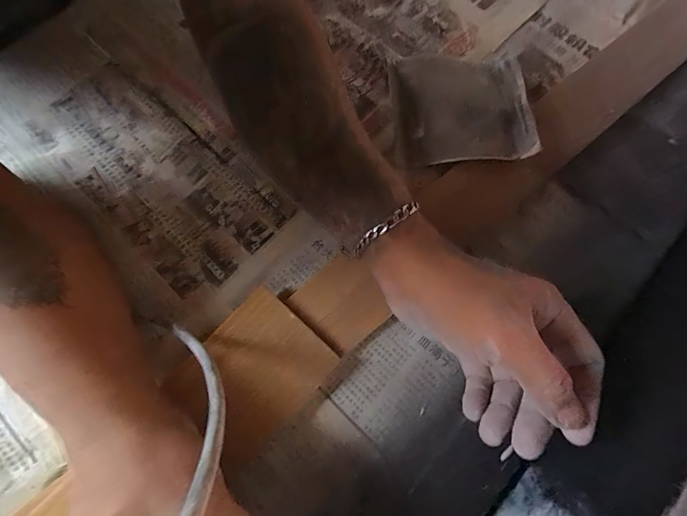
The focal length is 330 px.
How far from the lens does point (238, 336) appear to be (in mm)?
237

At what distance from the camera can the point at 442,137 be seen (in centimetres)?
29.6

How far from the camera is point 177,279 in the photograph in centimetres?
26.0

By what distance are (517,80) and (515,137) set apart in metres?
0.057

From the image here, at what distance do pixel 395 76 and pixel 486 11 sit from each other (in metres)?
0.137

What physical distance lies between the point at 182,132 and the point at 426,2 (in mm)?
276

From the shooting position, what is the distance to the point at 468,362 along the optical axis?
17.3cm

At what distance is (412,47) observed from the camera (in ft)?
1.078

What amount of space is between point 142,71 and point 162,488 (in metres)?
0.341

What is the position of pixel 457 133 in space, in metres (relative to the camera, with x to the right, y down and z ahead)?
(0.102, -0.112, 0.297)

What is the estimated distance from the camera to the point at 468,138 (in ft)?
0.964

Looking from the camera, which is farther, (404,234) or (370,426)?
(370,426)

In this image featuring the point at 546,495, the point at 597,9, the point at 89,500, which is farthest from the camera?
the point at 597,9

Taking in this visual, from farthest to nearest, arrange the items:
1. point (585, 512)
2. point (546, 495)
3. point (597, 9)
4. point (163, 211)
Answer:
point (597, 9), point (163, 211), point (546, 495), point (585, 512)

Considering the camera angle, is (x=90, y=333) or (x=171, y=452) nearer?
(x=171, y=452)

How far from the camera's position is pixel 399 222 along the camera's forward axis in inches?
7.86

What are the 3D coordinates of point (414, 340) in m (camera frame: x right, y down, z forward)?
(0.053, 0.063, 0.250)

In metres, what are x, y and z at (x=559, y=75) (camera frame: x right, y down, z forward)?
(0.210, -0.177, 0.320)

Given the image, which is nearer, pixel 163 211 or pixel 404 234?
pixel 404 234

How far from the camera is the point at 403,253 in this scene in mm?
196

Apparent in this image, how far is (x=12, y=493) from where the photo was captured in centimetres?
21.7

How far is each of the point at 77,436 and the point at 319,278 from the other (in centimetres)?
16.7

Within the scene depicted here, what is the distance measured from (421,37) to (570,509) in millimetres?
393
